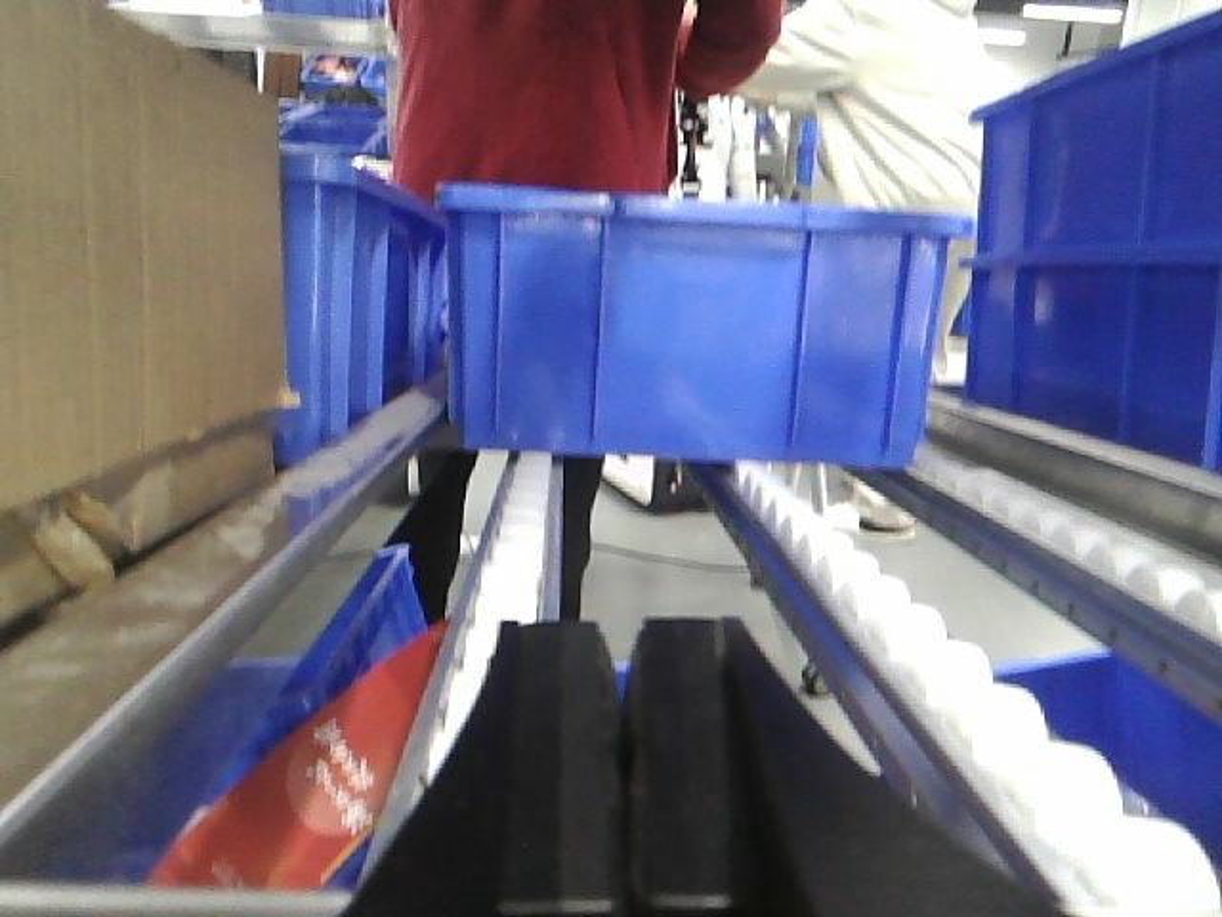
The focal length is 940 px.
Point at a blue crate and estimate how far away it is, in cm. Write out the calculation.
Pixel: (631, 323)
Edges: (451, 314), (933, 345)
Size in the image = √((933 − 451)² + (345 − 314)²) = 483 px
Physical size ≈ 33.1 cm
Depth = focal length × physical size ÷ size in the image = 940 × 33.1 ÷ 483 = 64.4 cm
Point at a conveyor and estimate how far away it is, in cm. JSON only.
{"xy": [821, 583], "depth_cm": 43.1}
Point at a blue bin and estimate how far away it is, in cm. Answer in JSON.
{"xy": [1096, 268], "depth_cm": 80.1}
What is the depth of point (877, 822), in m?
0.07
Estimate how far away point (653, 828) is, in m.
0.08
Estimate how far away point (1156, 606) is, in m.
0.43
